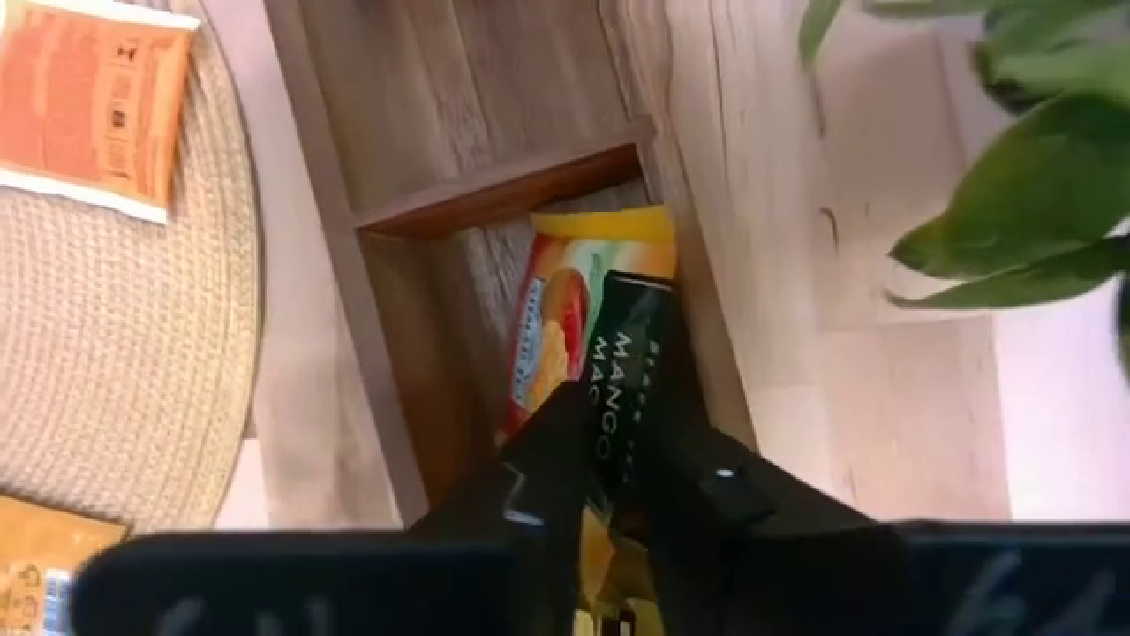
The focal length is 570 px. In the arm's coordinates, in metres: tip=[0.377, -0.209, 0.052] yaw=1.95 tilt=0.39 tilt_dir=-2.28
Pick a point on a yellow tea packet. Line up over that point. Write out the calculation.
Yellow tea packet: pixel (48, 537)
Spot straight below the gripper: (616, 412)
Offset right in the image ≈ -0.201 m
Offset up in the image ≈ -0.060 m
Image right, in the arm's axes = (cos(yaw), sin(yaw)) = (cos(1.95), sin(1.95)) = (-0.370, 0.929)
Image up, in the arm's axes = (-sin(yaw), cos(yaw)) = (-0.929, -0.370)
Move = offset right * image right + offset up * image up = -0.201 * (-0.370, 0.929) + (-0.060) * (-0.929, -0.370) = (0.130, -0.165) m
Target = tip + move = (0.377, -0.209) + (0.130, -0.165) = (0.507, -0.374) m
Distance to move = sqrt(0.130^2 + (-0.165)^2) = 0.210 m
Lined up already (within 0.02 m)? 0.210 >= 0.02, so no
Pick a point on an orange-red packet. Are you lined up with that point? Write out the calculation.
Orange-red packet: pixel (92, 53)
Spot straight below the gripper: (616, 412)
Offset right in the image ≈ -0.169 m
Offset up in the image ≈ 0.101 m
Image right, in the arm's axes = (cos(yaw), sin(yaw)) = (cos(1.95), sin(1.95)) = (-0.370, 0.929)
Image up, in the arm's axes = (-sin(yaw), cos(yaw)) = (-0.929, -0.370)
Move = offset right * image right + offset up * image up = -0.169 * (-0.370, 0.929) + 0.101 * (-0.929, -0.370) = (-0.031, -0.194) m
Target = tip + move = (0.377, -0.209) + (-0.031, -0.194) = (0.346, -0.403) m
Distance to move = sqrt((-0.031)^2 + (-0.194)^2) = 0.196 m
Lined up (within 0.02 m)? 0.196 >= 0.02, so no
